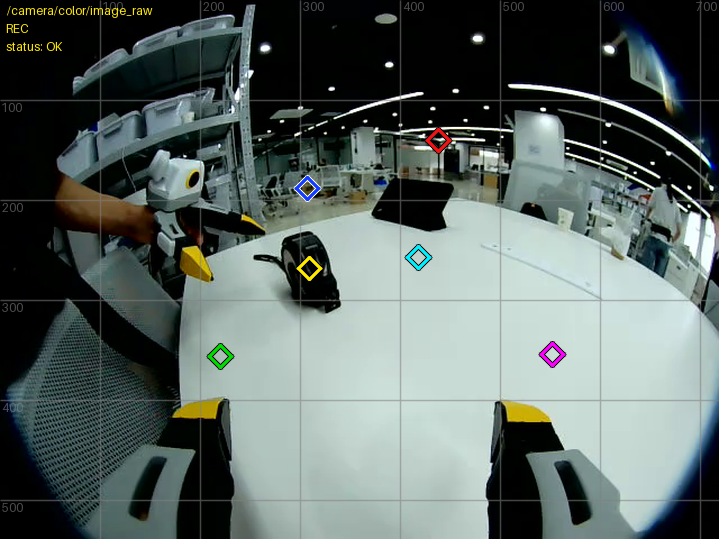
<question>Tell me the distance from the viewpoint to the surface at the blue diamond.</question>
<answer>462.4 cm.</answer>
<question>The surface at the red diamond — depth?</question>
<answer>482.6 cm.</answer>
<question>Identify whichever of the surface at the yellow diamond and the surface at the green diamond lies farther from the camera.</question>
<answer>The surface at the yellow diamond.</answer>
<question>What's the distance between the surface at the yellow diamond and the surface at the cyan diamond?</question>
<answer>21.3 cm.</answer>
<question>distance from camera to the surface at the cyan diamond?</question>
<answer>41.7 cm.</answer>
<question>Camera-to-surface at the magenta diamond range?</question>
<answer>19.5 cm.</answer>
